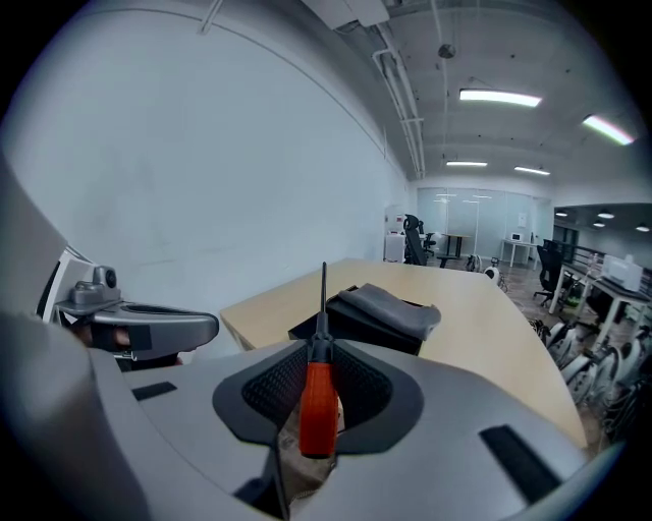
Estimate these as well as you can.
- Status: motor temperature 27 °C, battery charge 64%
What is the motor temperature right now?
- The motor temperature is 27 °C.
- Estimate how far from the lens the surface at column 380, row 145 is. I need it in cm.
- The camera is 191.3 cm from the surface at column 380, row 145.
- Please compare the surface at column 392, row 298 and the surface at column 262, row 290 and say which is nearer to the camera.
- The surface at column 392, row 298 is in front.
- Distance from camera: which is greater, the surface at column 400, row 136 or the cloth at column 392, row 306?
- It would be the surface at column 400, row 136.
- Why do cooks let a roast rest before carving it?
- Resting helps the meat hold on to its juices when it is cut.
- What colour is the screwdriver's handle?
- Orange-red.
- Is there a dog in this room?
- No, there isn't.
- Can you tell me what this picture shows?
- A gripper is in front of a light wooden table in a large white-walled room, with a screwdriver upright in the middle of the view and desks and chairs in the background.
